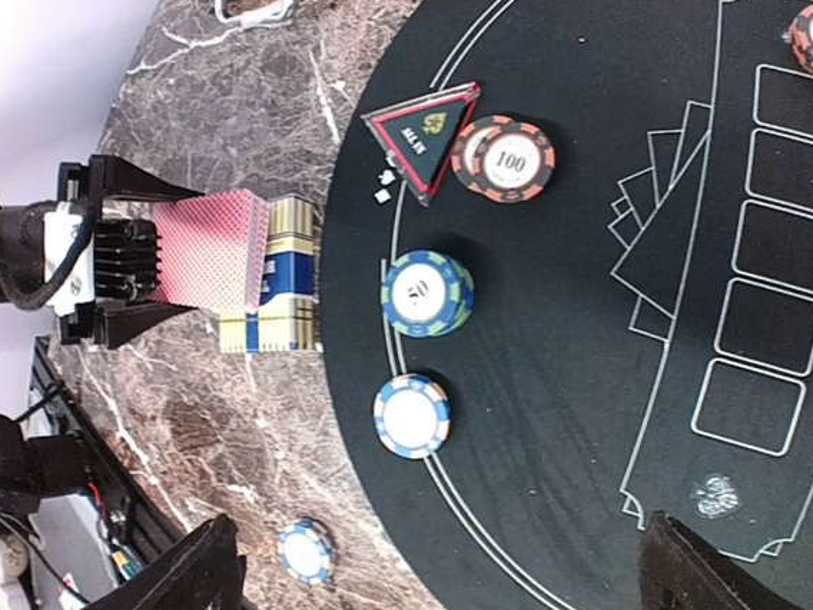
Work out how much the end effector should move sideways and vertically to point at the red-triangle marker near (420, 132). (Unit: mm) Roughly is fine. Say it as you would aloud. left by eleven millimetres, up by sixty-two millimetres
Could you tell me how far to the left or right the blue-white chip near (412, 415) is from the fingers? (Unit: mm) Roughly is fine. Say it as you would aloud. left by fourteen millimetres
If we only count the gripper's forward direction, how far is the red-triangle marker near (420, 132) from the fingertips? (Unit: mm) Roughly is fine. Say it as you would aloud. two hundred three millimetres
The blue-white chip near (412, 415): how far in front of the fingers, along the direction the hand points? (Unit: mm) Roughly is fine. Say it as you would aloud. one hundred twenty-six millimetres
